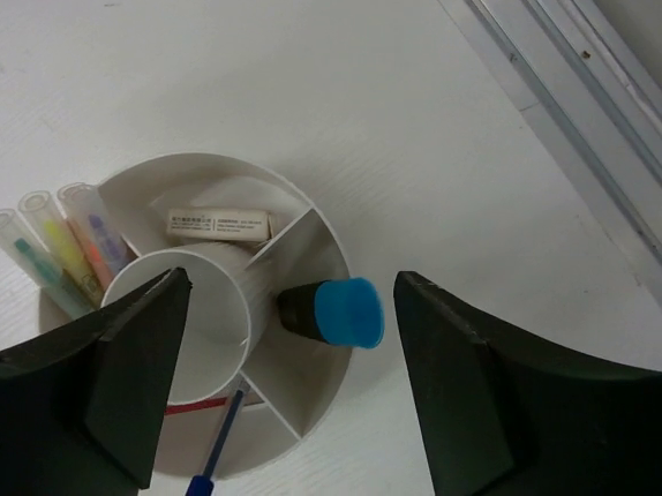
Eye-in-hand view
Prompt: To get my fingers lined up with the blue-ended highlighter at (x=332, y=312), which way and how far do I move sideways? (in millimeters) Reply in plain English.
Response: The lateral offset of the blue-ended highlighter at (x=332, y=312) from the gripper fingertips is 17 millimeters to the right.

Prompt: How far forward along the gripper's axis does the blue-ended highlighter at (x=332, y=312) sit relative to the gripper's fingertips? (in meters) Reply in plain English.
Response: Looking down the gripper's axis, the fingertips are behind the blue-ended highlighter at (x=332, y=312) by 0.007 meters.

